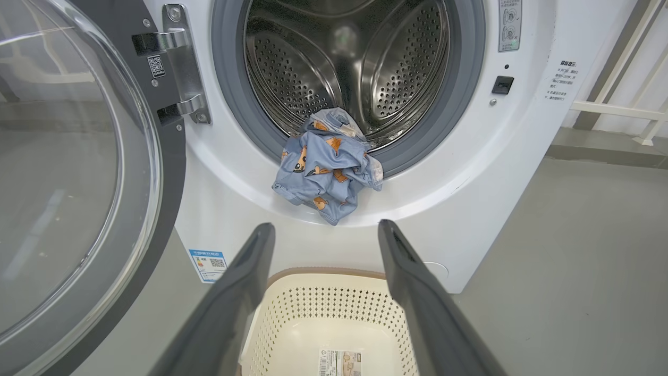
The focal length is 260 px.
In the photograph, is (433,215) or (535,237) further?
(535,237)

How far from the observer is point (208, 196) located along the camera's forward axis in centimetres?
40.6

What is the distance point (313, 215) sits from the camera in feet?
1.45

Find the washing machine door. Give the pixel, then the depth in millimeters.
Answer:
(172, 172), 304 millimeters

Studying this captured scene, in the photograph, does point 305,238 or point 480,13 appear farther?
point 305,238

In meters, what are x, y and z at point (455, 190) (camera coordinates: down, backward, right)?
(0.004, -0.395, 0.186)

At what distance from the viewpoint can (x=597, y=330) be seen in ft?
1.71

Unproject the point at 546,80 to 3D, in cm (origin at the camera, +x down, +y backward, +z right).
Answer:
(-12.8, -29.6, 25.4)

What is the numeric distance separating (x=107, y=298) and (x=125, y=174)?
0.376 feet

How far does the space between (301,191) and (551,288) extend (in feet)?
2.15

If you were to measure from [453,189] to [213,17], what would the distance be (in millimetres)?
388

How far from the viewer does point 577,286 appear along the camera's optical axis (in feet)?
1.99

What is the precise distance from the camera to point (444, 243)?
467mm

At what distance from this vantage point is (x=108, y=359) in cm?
44.8

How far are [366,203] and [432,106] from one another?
181mm

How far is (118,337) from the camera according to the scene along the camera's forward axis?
0.48 m

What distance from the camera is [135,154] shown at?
238 millimetres
